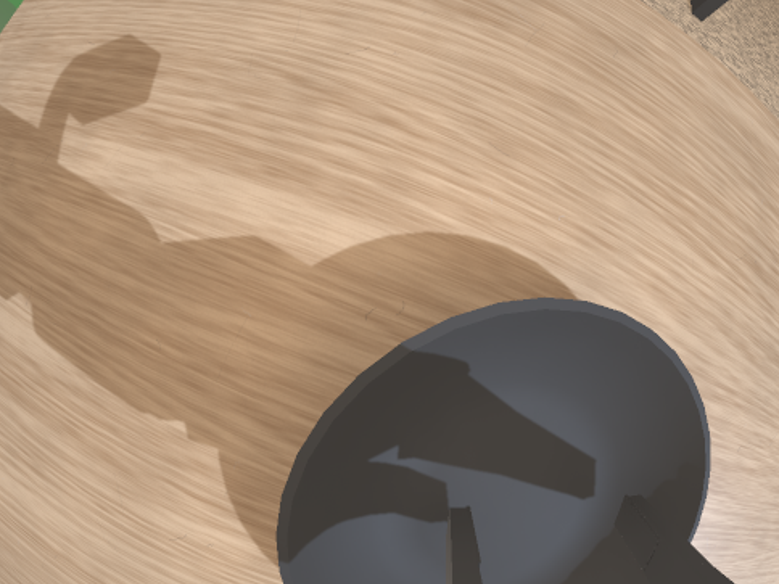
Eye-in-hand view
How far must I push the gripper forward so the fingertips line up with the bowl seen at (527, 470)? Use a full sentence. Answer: The axial distance from the jaws to the bowl seen at (527, 470) is 1.2 cm.
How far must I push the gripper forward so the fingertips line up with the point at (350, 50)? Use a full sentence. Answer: The axial distance from the jaws to the point at (350, 50) is 3.9 cm.
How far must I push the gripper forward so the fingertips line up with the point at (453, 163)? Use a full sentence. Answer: The axial distance from the jaws to the point at (453, 163) is 3.4 cm.
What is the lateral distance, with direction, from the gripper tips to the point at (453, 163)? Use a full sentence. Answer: The off-center distance of the point at (453, 163) from the gripper centerline is 3.3 cm to the left.
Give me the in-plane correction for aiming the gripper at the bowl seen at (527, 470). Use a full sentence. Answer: In its own frame, the gripper should go toward the bowl seen at (527, 470) by 0.7 cm to the left and 1.3 cm up.
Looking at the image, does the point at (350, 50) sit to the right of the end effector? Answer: no
